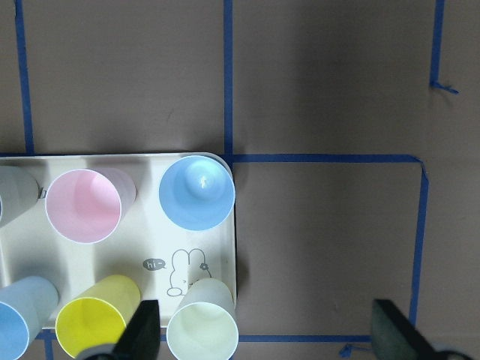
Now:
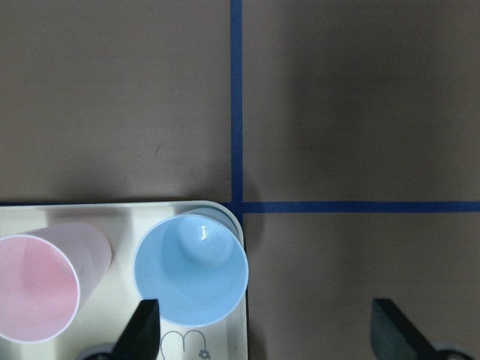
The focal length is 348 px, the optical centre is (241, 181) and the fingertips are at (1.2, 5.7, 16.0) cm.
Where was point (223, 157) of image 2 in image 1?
[218, 120]
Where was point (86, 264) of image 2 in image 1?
[123, 193]
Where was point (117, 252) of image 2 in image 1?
[139, 191]
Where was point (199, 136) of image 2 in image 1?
[200, 105]
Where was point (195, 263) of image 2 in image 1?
[197, 198]
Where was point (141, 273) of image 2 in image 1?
[162, 197]
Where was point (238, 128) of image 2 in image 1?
[229, 99]
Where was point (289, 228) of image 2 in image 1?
[266, 173]
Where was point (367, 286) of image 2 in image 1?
[322, 216]
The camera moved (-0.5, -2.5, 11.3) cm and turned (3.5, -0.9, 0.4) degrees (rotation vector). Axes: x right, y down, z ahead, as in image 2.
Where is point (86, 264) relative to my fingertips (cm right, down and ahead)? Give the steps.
Same point in image 1: (123, 193)
Lens distortion: small
Without the rotation = (123, 193) rotated by (-3.5, 0.9, -0.4) degrees = (129, 215)
Shift in y = 215 - 264 = -49 px
Pixels from centre = 215 - 181 = 34 px
Depth = (focal length * move down - pixels from centre * move ahead) / shift = (348 * (-2.5) - 34 * 11.3) / (-49) = (-870 - 384.2) / (-49) = -1254.2 / (-49) = 25.6 cm
Right of the camera = (x - centre x) * depth / focal length = (86 - 241) * 25.6 / 348 = -11.4 cm
Down from the camera = (y - centre y) * depth / focal length = (264 - 181) * 25.6 / 348 = 6.1 cm
From the fingertips = (right, down, depth) - fingertips = (-11.4, 6.1, 25.6) - (1.2, 5.7, 16.0) = (-12.6, 0.4, 9.6) cm
Between the fingers? no
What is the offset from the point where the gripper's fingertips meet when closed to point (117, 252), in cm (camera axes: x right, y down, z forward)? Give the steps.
Same point in image 1: (139, 191)
Lens distortion: small
Without the rotation = (139, 191) rotated by (-3.5, 0.9, -0.4) degrees = (145, 213)
Shift in y = 213 - 252 = -39 px
Pixels from centre = 213 - 181 = 32 px
Depth = (focal length * move down - pixels from centre * move ahead) / shift = (348 * (-2.5) - 32 * 11.3) / (-39) = (-870 - 361.6) / (-39) = -1231.6 / (-39) = 31.6 cm
Right of the camera = (x - centre x) * depth / focal length = (117 - 241) * 31.6 / 348 = -11.3 cm
Down from the camera = (y - centre y) * depth / focal length = (252 - 181) * 31.6 / 348 = 6.4 cm
From the fingertips = (right, down, depth) - fingertips = (-11.3, 6.4, 31.6) - (1.2, 5.7, 16.0) = (-12.5, 0.7, 15.6) cm
Between the fingers? no
